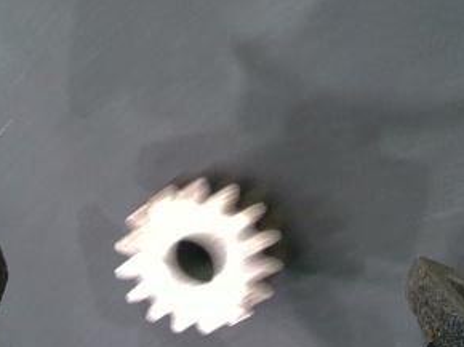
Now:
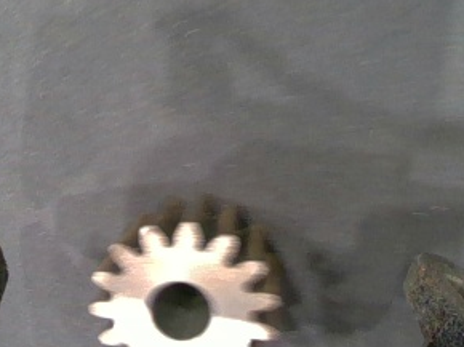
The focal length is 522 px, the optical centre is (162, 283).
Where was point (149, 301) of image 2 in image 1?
[168, 258]
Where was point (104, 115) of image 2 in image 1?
[125, 112]
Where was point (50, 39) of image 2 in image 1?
[78, 57]
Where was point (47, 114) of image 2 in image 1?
[81, 117]
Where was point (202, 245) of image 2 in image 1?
[208, 201]
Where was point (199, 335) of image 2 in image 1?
[214, 278]
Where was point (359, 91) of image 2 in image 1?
[327, 63]
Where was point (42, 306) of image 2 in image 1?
[91, 280]
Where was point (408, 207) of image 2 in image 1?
[386, 154]
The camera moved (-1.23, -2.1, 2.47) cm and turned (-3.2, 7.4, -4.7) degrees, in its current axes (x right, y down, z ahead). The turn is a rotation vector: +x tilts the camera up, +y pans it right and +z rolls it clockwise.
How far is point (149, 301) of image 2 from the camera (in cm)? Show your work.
In image 1: (168, 258)
Lens distortion: small
Corrected for the turn = (168, 258) rotated by (3.2, -7.4, 4.7) degrees = (104, 226)
Disparity in y = 226 - 301 = -75 px
Pixels from centre = 226 - 283 = -57 px
Depth = (focal length · move down - pixels from centre · move ahead) / disparity = (522 · (-2.1) - (-57) · 2.47) / (-75) = (-1096.2 - (-140.79)) / (-75) = -955.41 / (-75) = 12.7 cm
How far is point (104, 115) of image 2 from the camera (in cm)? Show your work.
In image 1: (125, 112)
Lens distortion: small
Corrected for the turn = (125, 112) rotated by (3.2, -7.4, 4.7) degrees = (71, 71)
Disparity in y = 71 - 115 = -44 px
Pixels from centre = 71 - 283 = -212 px
Depth = (focal length · move down - pixels from centre · move ahead) / disparity = (522 · (-2.1) - (-212) · 2.47) / (-44) = (-1096.2 - (-523.64)) / (-44) = -572.56 / (-44) = 13.0 cm
